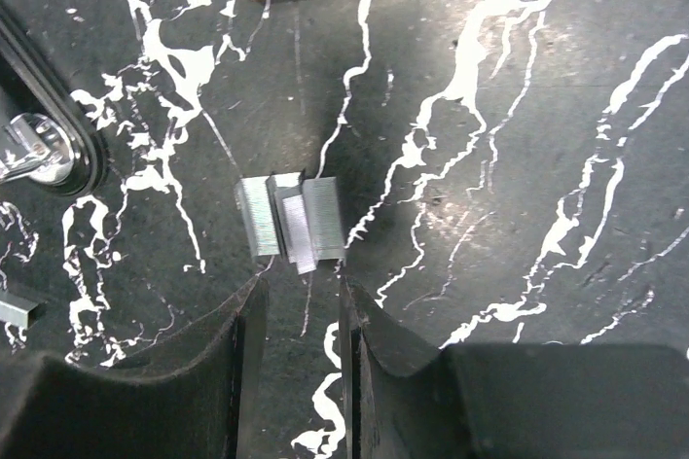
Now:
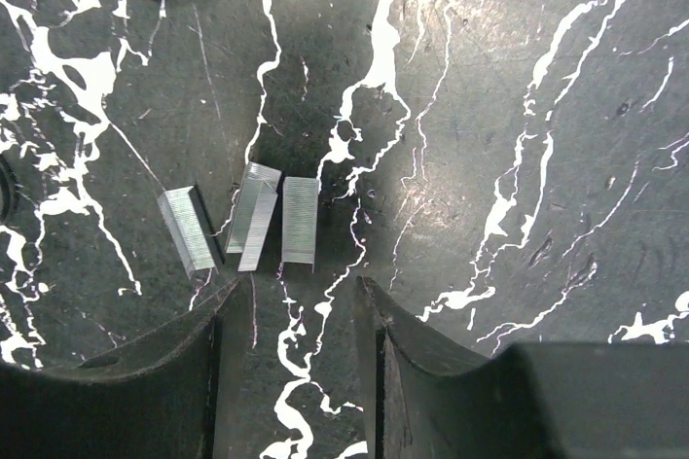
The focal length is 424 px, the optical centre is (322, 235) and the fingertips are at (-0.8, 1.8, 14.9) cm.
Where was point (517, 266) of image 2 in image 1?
[570, 286]
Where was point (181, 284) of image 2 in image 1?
[243, 267]
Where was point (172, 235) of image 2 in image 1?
[244, 220]
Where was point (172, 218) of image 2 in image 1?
[245, 204]
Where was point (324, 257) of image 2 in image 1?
[382, 256]
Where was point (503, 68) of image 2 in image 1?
[582, 92]
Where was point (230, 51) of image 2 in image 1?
[322, 54]
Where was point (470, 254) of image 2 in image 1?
[525, 269]
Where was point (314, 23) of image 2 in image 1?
[404, 35]
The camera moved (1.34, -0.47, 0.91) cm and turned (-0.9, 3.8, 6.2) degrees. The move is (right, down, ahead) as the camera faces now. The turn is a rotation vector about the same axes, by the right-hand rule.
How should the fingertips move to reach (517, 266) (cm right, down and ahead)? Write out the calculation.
Same point in image 1: (570, 286)
Lens distortion: small, but the point shifts too little to triangulate reliably
Estimated depth ≈ 16.9 cm
Right of the camera = (x − centre x) × depth ÷ focal length = (517 − 322) × 16.9 ÷ 424 = 7.8 cm
Down from the camera = (y − centre y) × depth ÷ focal length = (266 − 235) × 16.9 ÷ 424 = 1.2 cm
From the fingertips = (right, down, depth) − fingertips = (7.8, 1.2, 16.9) − (-0.8, 1.8, 14.9) = (8.6, -0.6, 2.0) cm
Between the fingers? no
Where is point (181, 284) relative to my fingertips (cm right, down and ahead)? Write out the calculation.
Same point in image 1: (243, 267)
Lens distortion: small
Without the rotation = (243, 267) rotated by (0.9, -3.8, -6.2) degrees = (217, 271)
Disparity in x = 217 − 181 = 36 px
Pixels from centre = 217 − 322 = -105 px
Depth = (focal length × move right − pixels from centre × move ahead) ÷ disparity = (424 × 1.34 − (-105) × 0.91) ÷ 36 = (568.16 − (-95.55)) ÷ 36 = 663.71 ÷ 36 = 18.4 cm
Right of the camera = (x − centre x) × depth ÷ focal length = (181 − 322) × 18.4 ÷ 424 = -6.1 cm
Down from the camera = (y − centre y) × depth ÷ focal length = (284 − 235) × 18.4 ÷ 424 = 2.1 cm
From the fingertips = (right, down, depth) − fingertips = (-6.1, 2.1, 18.4) − (-0.8, 1.8, 14.9) = (-5.3, 0.3, 3.5) cm
Between the fingers? no
